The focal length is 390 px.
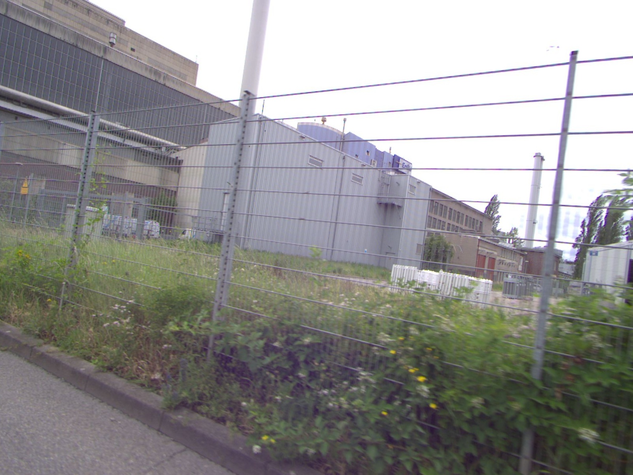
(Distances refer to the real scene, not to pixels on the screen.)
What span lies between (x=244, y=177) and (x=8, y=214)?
4.37 m

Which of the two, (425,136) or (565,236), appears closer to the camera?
(565,236)

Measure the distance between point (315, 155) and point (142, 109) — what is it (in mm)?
2350

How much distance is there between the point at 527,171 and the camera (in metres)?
2.27

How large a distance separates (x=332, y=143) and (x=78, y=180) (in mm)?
3515

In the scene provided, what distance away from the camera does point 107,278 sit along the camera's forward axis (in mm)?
5207

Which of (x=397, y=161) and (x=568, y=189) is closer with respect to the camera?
(x=568, y=189)

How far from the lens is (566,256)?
2.12 metres

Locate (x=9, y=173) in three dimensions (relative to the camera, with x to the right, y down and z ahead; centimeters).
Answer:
(-445, -89, 579)

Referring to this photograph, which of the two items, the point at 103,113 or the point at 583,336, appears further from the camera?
the point at 103,113

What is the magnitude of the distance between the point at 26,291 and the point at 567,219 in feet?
19.4

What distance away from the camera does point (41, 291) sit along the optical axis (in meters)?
5.19

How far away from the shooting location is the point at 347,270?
27445 mm

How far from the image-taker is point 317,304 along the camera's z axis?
14.0 feet

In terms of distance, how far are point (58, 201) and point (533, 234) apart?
5324 millimetres

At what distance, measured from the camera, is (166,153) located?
4.09 meters

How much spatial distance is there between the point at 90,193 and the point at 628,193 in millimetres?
5177

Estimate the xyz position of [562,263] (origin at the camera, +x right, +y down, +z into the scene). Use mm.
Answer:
(1355, 135, 2119)

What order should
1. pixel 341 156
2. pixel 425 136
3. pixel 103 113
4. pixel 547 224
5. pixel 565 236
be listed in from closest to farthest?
pixel 565 236
pixel 547 224
pixel 425 136
pixel 341 156
pixel 103 113

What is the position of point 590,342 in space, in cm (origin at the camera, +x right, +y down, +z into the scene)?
(156, 57, 216)

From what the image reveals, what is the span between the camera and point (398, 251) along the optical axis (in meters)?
49.0

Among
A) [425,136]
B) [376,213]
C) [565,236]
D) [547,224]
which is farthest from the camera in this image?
[376,213]

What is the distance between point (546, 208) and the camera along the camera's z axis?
7.14ft
